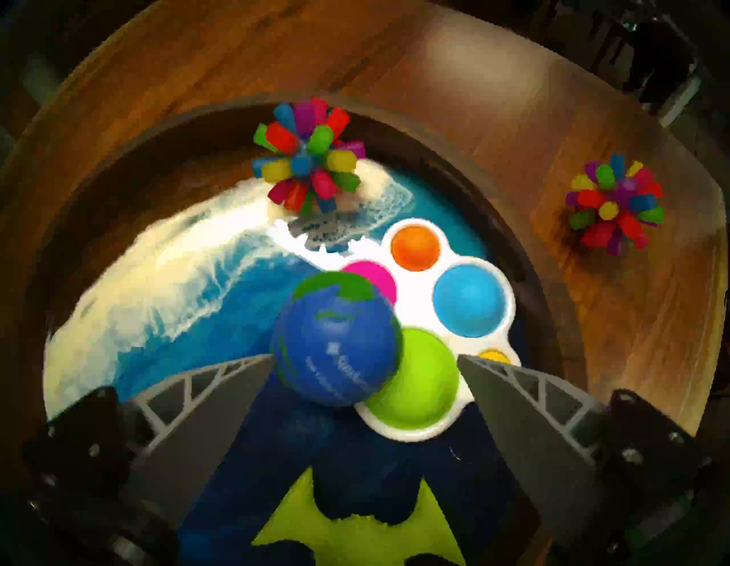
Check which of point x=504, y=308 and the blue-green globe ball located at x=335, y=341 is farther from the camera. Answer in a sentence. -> It would be point x=504, y=308.
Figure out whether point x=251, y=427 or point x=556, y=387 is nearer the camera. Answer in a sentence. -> That would be point x=556, y=387.
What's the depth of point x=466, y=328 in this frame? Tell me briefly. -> Approximately 17.1 cm.
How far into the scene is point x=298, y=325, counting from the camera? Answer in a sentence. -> I'd estimate 11.7 cm.
